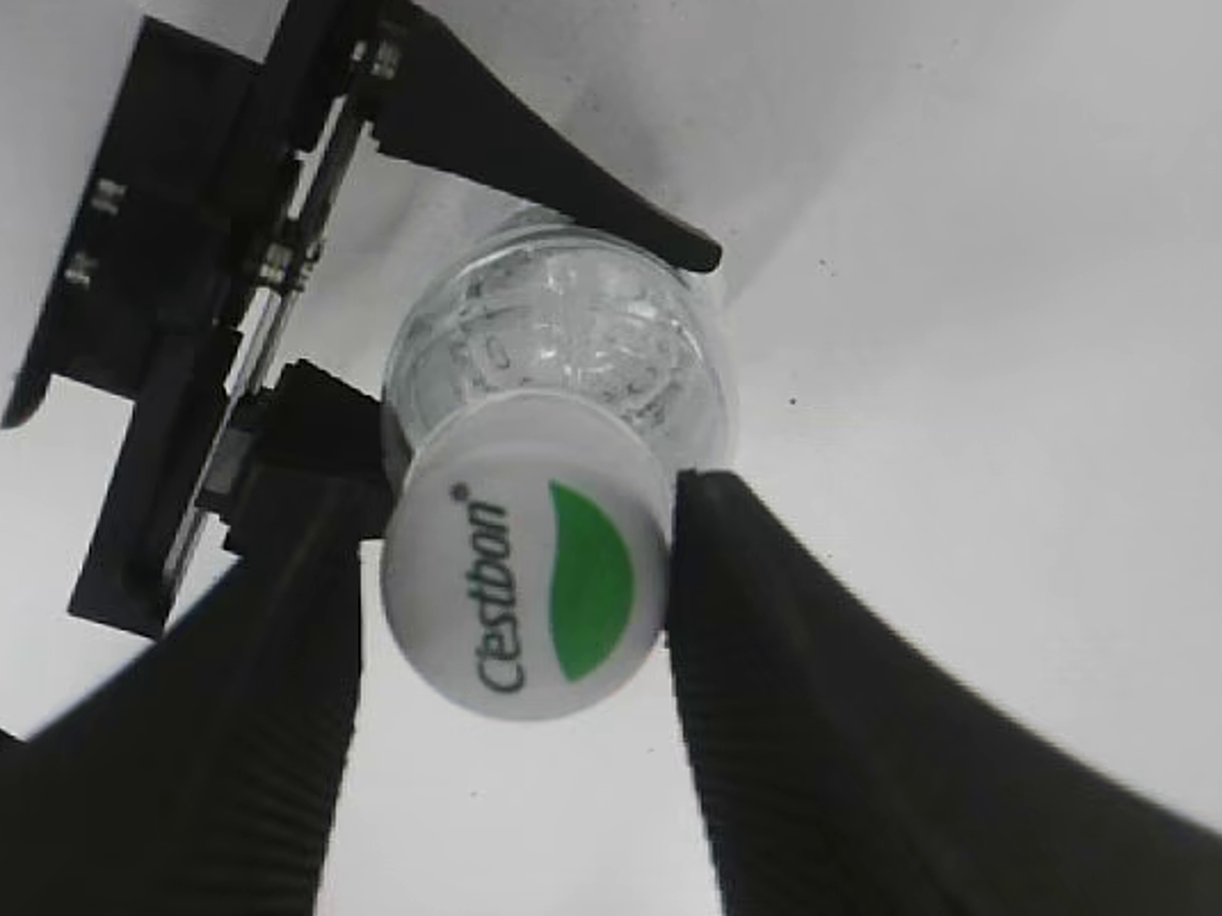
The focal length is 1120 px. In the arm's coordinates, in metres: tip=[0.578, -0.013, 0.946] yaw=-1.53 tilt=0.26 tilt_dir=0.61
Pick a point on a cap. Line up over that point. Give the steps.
Cap: at (528, 588)
Spot straight below the gripper: (517, 561)
Gap right in the image ≈ 0.002 m
Gap up in the image ≈ 0.001 m
Image right, in the arm's axes = (cos(yaw), sin(yaw)) = (cos(-1.53), sin(-1.53)) = (0.041, -0.999)
Image up, in the arm's axes = (-sin(yaw), cos(yaw)) = (0.999, 0.041)
Move = gap right * image right + gap up * image up = 0.002 * (0.041, -0.999) + 0.001 * (0.999, 0.041) = (0.001, -0.002) m
Goal = tip + move = (0.578, -0.013) + (0.001, -0.002) = (0.579, -0.015) m
Length of the move = sqrt(0.001^2 + (-0.002)^2) = 0.002 m
Lined up before moving (within 0.02 m)? 0.002 < 0.02, so yes
